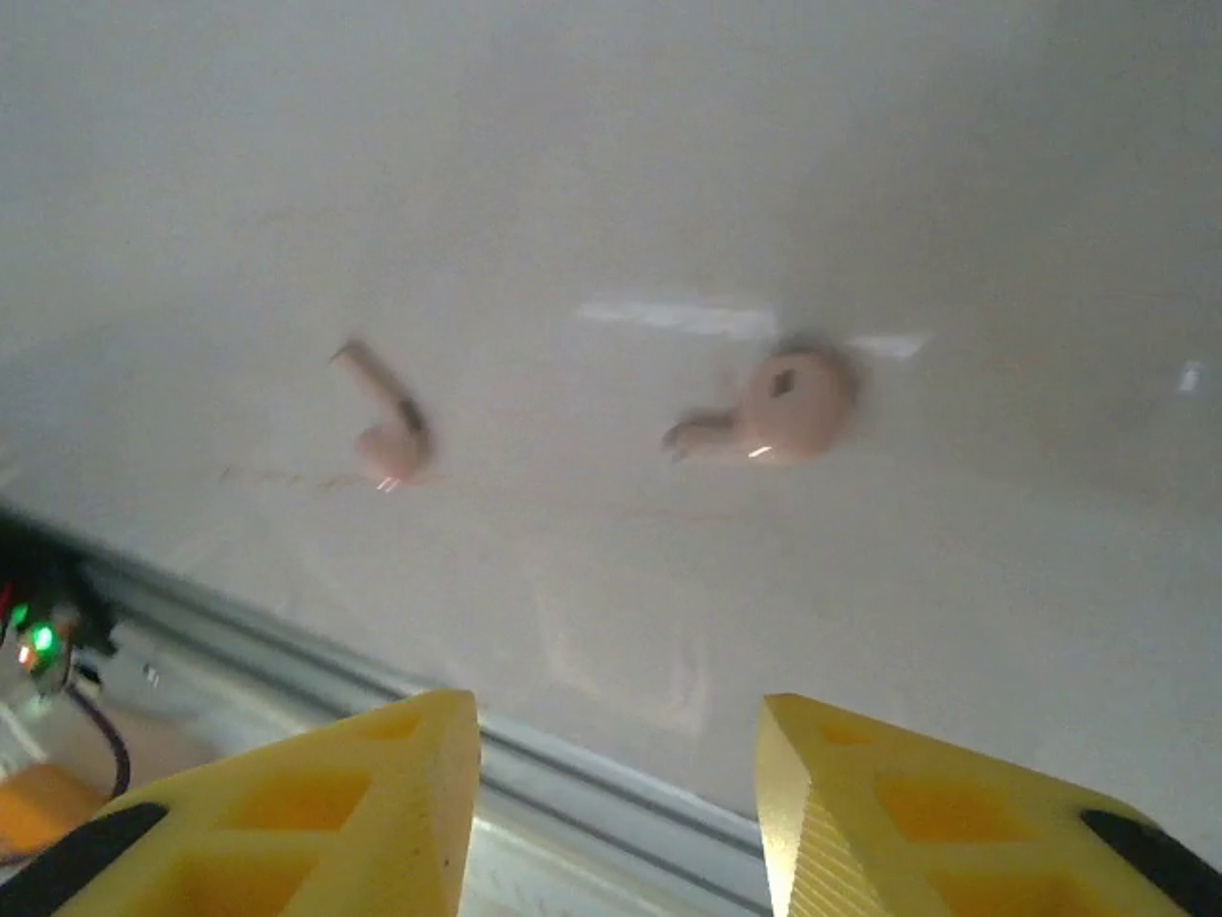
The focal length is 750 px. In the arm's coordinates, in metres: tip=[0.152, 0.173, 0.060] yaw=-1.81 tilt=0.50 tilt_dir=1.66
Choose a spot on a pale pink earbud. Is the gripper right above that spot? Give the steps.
Pale pink earbud: pixel (396, 447)
Where the gripper would land: (755, 496)
Offset right in the picture: about -0.077 m
Offset up in the picture: about -0.012 m (measured parallel to the ground, though from here the point appears above the landing spot)
Picture right, in the arm's axes = (cos(yaw), sin(yaw)) = (cos(-1.81), sin(-1.81)) = (-0.237, -0.972)
Picture up, in the arm's axes = (-sin(yaw), cos(yaw)) = (0.972, -0.237)
Move = offset right * picture right + offset up * picture up = -0.077 * (-0.237, -0.972) + (-0.012) * (0.972, -0.237) = (0.007, 0.078) m
Target = tip + move = (0.152, 0.173) + (0.007, 0.078) = (0.159, 0.251) m
Distance to move = sqrt(0.007^2 + 0.078^2) = 0.078 m
Lined up (within 0.02 m)? 0.078 >= 0.02, so no
